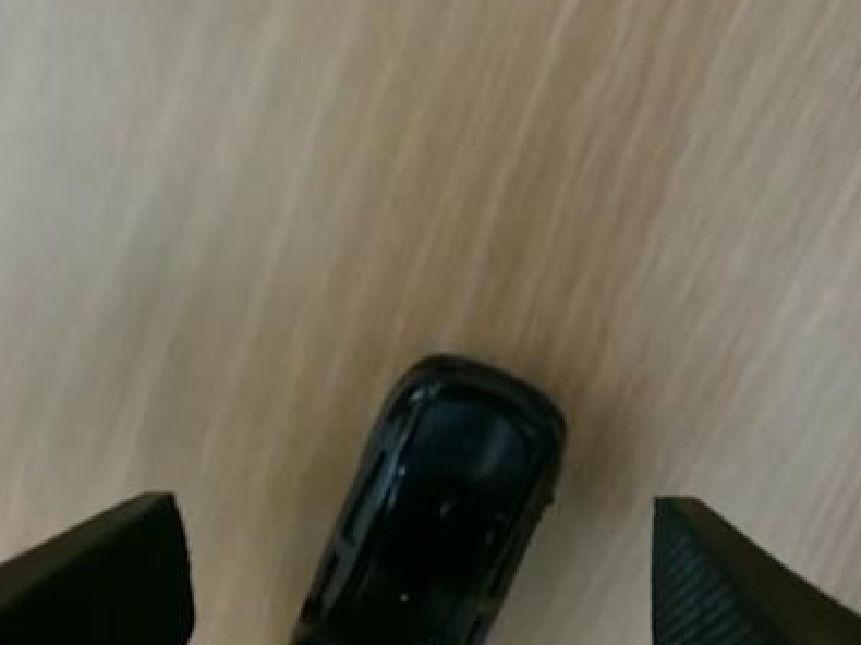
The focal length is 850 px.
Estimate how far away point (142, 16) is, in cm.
13.0
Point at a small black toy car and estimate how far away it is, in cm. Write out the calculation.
Pixel: (450, 497)
Edge pixels: (335, 528), (502, 600)
Span in pixels = √((502 − 335)² + (600 − 528)²) = 182 px
Physical span ≈ 2.7 cm
Distance = focal length × physical span ÷ span in pixels = 850 × 2.7 ÷ 182 = 12.6 cm
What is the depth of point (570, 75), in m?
0.131
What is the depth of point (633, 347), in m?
0.138
